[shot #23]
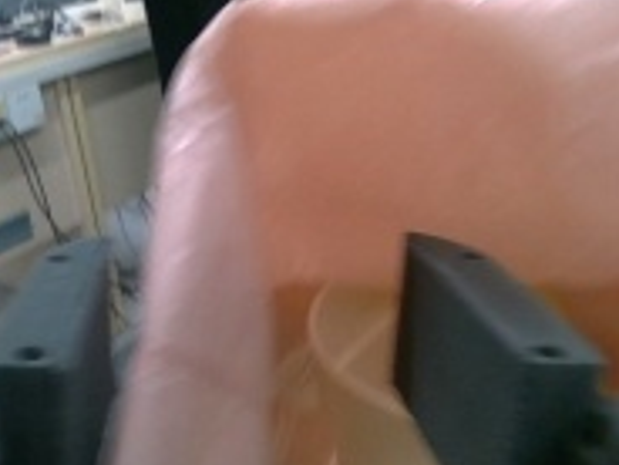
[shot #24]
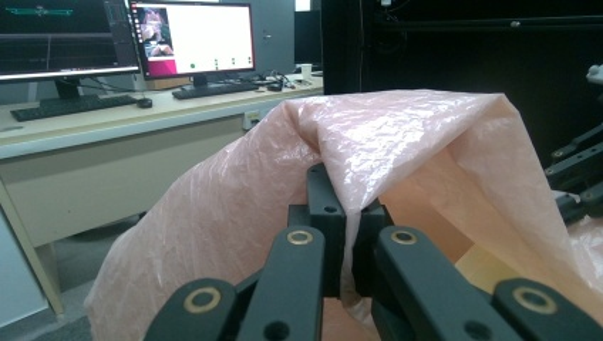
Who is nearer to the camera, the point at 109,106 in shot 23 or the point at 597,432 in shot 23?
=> point at 597,432 in shot 23
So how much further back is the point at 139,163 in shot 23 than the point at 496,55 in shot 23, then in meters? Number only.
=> 1.63
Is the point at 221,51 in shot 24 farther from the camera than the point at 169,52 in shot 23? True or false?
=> true
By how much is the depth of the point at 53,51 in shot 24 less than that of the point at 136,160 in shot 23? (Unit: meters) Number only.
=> 0.50
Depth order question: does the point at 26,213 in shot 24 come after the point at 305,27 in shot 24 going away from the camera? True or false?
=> false
